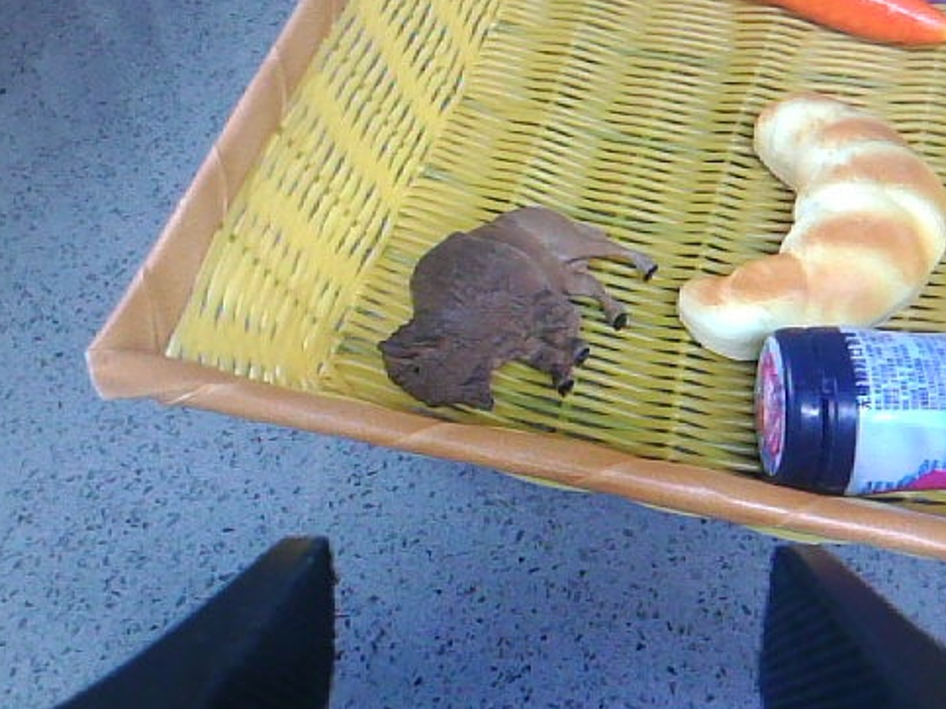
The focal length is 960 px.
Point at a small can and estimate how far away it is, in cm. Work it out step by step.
Location: (864, 410)
Opposite edges: (923, 333), (923, 488)
Apparent size = 488 - 333 = 155 px
Physical size ≈ 4.3 cm
Depth = focal length · physical size / apparent size = 960 · 4.3 / 155 = 26.6 cm
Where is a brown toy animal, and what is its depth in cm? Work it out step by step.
Location: (490, 290)
Opposite edges: (419, 263), (584, 357)
Apparent size = √((584 - 419)² + (357 - 263)²) = 190 px
Physical size ≈ 5.9 cm
Depth = focal length · physical size / apparent size = 960 · 5.9 / 190 = 29.8 cm
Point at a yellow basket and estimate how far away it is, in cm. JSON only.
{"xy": [461, 77], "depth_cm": 37.4}
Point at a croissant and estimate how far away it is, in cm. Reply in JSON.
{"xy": [860, 251], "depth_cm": 29.4}
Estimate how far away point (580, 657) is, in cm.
26.9
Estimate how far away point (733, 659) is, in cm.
26.9
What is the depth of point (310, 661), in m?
0.105
